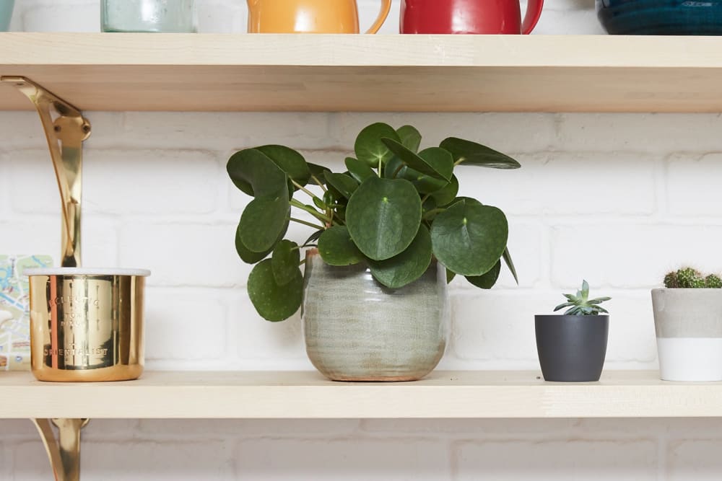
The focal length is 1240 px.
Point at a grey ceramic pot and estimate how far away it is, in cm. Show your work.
Location: (373, 323)
Edges: (302, 310), (445, 336)
Size in the image = √((445 − 302)² + (336 − 310)²) = 145 px
Physical size ≈ 12.9 cm
Depth = focal length × physical size / size in the image = 1240 × 12.9 / 145 = 110.3 cm
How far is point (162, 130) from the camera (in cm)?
133.8
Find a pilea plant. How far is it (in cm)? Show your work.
Location: (367, 214)
Edges: (240, 223), (499, 210)
Size in the image = √((499 − 240)² + (223 − 210)²) = 259 px
Physical size ≈ 22.9 cm
Depth = focal length × physical size / size in the image = 1240 × 22.9 / 259 = 109.6 cm
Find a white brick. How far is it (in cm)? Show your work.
Location: (248, 427)
Edges: (141, 427), (358, 425)
Size in the image = √((358 − 141)² + (427 − 425)²) = 217 px
Physical size ≈ 23.0 cm
Depth = focal length × physical size / size in the image = 1240 × 23.0 / 217 = 131.4 cm
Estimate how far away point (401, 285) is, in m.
1.082
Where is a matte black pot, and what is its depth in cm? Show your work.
Location: (572, 346)
Edges: (536, 345), (606, 347)
Size in the image = √((606 − 536)² + (347 − 345)²) = 70 px
Physical size ≈ 6.3 cm
Depth = focal length × physical size / size in the image = 1240 × 6.3 / 70 = 111.6 cm
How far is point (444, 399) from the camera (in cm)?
106.0
